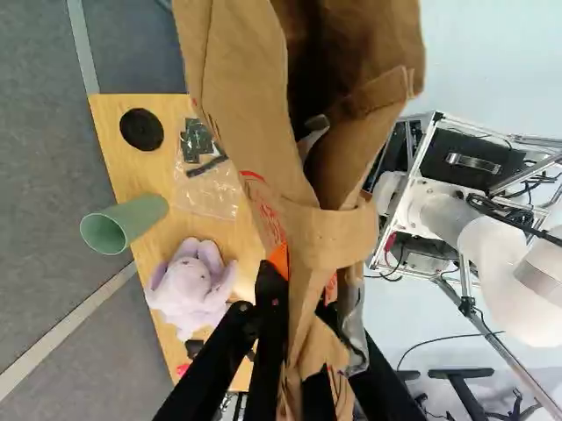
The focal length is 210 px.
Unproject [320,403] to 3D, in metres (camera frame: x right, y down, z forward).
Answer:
(0.012, 0.072, 0.080)

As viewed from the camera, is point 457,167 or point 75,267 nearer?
point 75,267

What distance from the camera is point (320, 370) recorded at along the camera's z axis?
90mm

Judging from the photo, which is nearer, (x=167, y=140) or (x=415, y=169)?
(x=167, y=140)

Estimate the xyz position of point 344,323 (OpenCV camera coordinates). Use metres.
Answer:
(0.028, 0.052, 0.104)

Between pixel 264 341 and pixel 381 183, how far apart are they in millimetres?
841

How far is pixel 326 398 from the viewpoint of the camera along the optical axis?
0.081m

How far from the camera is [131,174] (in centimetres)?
52.2

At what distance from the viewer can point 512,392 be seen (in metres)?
1.947

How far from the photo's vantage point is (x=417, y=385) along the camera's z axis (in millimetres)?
1891

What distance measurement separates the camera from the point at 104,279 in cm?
56.1

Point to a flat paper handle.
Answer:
(330, 238)

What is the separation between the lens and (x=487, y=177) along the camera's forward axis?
0.674m

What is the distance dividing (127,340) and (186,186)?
21.34 inches

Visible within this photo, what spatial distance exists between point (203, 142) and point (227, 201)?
148 millimetres

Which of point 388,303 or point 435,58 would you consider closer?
point 435,58

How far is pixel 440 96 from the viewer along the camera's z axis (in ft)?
3.539

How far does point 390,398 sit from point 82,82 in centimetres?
77.2
